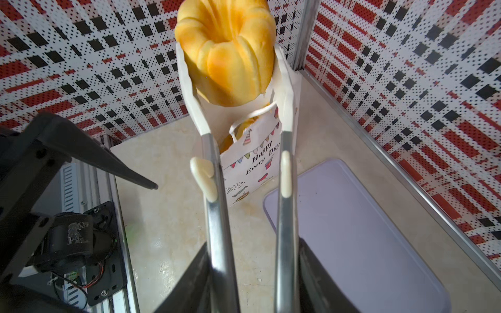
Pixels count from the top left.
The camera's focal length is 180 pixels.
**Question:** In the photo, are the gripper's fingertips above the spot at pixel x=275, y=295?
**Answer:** yes

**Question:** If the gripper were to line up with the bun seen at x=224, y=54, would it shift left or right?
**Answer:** left

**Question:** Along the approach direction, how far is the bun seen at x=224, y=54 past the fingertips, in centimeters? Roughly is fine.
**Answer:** 8 cm

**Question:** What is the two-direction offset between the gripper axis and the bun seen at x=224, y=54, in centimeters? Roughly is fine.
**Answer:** left 2 cm, then up 9 cm

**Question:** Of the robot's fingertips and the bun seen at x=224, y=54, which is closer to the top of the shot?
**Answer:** the bun seen at x=224, y=54

